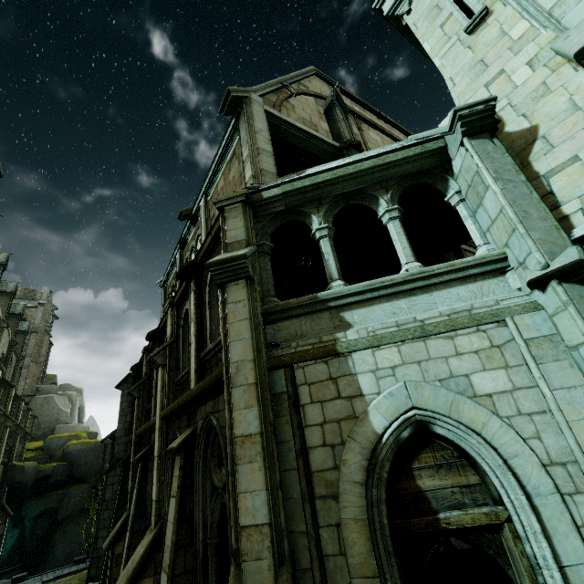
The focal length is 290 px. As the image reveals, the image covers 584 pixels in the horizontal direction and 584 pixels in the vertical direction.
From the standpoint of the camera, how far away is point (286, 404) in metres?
4.32

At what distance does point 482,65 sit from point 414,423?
7182mm

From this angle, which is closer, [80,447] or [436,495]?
[436,495]

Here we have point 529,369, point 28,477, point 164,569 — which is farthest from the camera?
point 28,477

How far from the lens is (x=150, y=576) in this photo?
6.61m

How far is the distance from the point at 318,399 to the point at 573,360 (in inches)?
132

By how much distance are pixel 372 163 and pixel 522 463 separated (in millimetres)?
5280

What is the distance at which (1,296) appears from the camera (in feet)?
103

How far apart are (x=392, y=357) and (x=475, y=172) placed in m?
3.45

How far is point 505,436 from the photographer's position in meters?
3.63

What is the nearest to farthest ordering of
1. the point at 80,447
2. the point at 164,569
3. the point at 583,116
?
the point at 583,116
the point at 164,569
the point at 80,447

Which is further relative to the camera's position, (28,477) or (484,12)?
(28,477)

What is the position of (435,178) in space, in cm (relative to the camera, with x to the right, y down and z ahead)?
(287, -227, 584)

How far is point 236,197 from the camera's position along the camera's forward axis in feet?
19.9

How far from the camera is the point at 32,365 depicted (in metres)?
42.2

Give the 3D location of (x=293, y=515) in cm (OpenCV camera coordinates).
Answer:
(2, 287, 375)

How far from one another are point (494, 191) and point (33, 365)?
5688cm

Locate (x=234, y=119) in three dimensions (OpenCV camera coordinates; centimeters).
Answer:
(-202, -599, 1016)

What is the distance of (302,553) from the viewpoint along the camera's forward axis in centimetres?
357

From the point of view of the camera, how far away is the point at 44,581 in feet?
48.3

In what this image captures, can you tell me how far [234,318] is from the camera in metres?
4.77

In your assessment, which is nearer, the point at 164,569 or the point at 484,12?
the point at 164,569

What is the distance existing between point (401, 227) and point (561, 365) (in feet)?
10.3
